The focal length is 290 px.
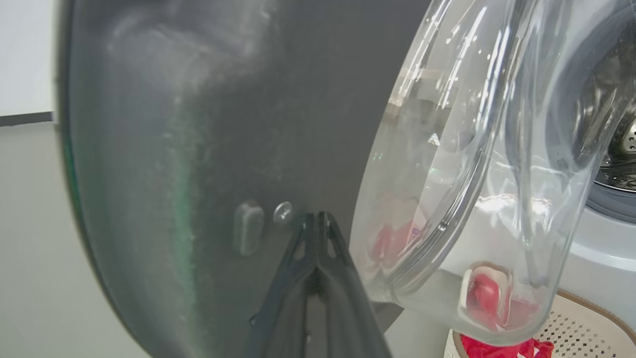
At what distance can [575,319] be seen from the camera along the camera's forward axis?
1.537ft

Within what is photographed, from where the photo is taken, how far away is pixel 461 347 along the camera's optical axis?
406 mm

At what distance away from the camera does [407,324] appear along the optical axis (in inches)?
21.48

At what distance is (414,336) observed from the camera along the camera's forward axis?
0.532m

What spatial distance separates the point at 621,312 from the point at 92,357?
869 millimetres

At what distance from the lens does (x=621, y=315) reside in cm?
44.3

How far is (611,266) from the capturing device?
41.5 centimetres

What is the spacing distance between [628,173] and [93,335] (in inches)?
42.65

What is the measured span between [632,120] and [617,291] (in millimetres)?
352

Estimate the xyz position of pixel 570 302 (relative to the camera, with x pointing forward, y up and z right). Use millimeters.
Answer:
(465, -209, 424)

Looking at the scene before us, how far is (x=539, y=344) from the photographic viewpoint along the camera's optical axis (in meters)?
0.443

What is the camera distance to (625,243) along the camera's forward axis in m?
0.404

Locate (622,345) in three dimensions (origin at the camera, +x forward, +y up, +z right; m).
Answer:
(0.415, -0.260, 0.474)

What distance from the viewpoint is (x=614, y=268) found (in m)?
0.414

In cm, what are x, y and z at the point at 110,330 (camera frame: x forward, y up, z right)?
(49.1, -25.8, -35.4)
